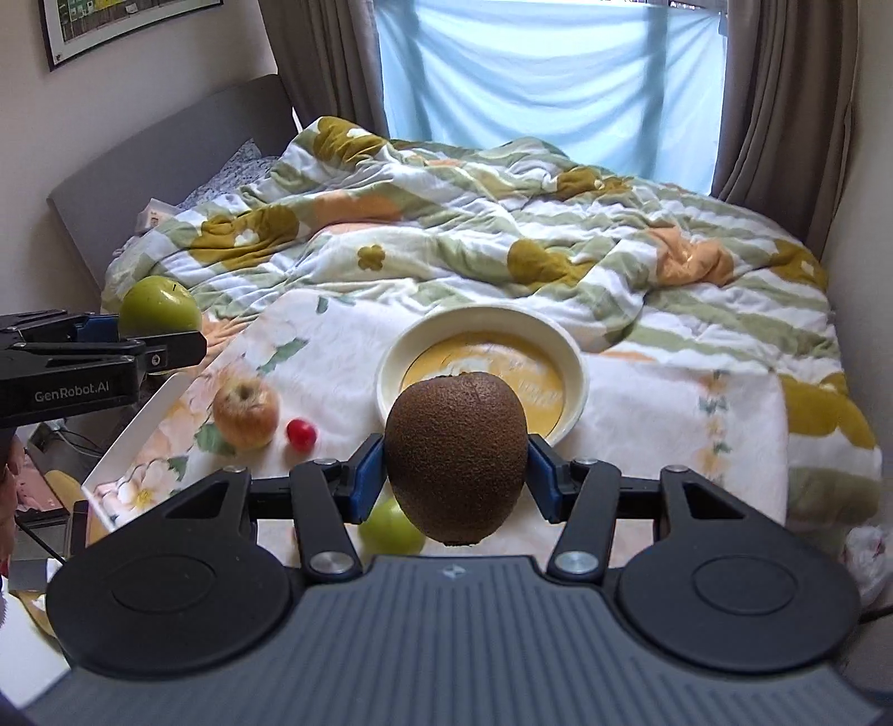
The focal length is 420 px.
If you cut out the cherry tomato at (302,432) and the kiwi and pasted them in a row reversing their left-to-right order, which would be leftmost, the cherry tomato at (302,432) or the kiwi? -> The kiwi
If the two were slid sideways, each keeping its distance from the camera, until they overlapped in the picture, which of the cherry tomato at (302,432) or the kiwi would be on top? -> The kiwi
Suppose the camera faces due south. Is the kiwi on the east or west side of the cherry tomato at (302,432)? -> West
